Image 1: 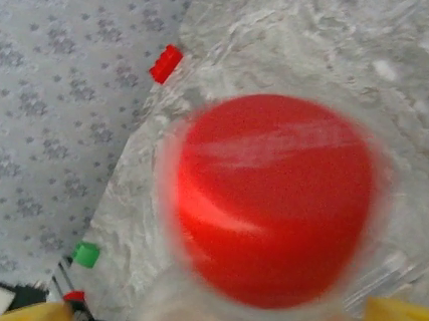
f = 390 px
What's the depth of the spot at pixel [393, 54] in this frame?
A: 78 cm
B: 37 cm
B
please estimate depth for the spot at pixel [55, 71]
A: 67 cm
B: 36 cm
A
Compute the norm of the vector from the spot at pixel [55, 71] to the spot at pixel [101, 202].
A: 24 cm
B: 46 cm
A
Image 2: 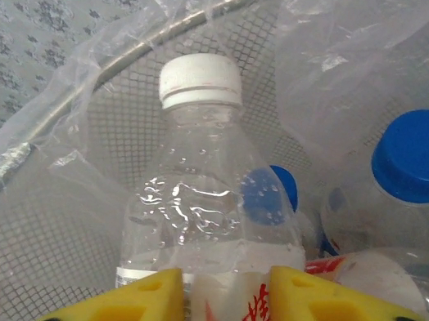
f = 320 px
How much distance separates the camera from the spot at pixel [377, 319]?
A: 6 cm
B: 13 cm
A
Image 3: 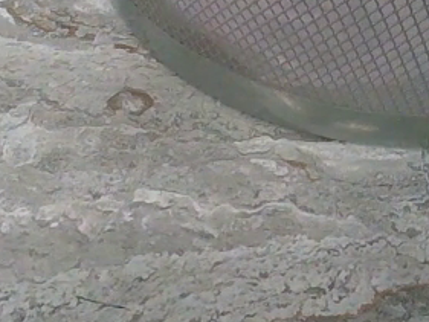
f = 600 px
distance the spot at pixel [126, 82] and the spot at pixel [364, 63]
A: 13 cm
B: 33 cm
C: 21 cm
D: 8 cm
D
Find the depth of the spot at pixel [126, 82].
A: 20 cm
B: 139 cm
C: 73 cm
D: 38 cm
A
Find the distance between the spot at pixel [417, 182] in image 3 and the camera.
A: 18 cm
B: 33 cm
A
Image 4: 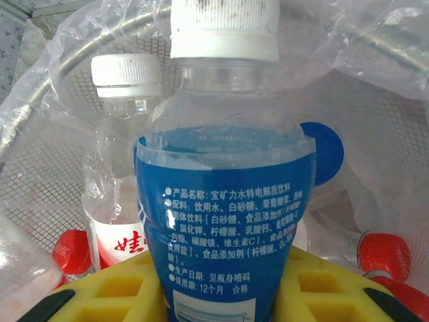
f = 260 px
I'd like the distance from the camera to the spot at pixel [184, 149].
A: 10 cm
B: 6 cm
B
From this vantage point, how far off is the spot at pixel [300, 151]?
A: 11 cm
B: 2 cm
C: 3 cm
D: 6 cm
D
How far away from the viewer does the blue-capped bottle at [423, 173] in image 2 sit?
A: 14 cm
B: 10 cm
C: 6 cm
A
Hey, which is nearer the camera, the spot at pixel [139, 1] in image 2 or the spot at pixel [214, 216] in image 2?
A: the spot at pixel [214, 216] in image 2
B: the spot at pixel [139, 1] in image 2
A
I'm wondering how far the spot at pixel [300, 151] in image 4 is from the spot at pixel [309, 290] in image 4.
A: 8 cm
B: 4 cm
B
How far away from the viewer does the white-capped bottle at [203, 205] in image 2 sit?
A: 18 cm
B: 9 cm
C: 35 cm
B
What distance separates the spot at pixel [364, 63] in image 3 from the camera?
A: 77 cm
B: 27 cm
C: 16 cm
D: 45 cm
C
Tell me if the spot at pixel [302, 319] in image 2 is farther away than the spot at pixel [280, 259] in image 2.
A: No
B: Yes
A
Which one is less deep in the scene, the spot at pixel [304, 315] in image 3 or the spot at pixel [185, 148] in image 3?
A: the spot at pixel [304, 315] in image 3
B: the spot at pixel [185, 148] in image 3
A
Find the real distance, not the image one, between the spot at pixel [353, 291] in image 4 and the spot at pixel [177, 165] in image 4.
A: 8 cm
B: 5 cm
B
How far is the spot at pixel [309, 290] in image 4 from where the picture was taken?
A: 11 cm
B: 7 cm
B
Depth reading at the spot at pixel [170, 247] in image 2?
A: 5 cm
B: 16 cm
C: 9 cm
C
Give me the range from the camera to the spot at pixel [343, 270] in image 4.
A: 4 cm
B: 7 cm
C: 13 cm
B
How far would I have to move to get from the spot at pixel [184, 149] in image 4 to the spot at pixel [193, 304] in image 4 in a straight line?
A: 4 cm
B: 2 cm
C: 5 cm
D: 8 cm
A
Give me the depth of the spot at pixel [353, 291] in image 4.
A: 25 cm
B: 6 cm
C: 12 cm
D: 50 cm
B
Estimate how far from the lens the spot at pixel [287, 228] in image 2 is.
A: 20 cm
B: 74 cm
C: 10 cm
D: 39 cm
C
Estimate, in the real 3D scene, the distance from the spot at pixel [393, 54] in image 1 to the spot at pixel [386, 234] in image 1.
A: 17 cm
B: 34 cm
A
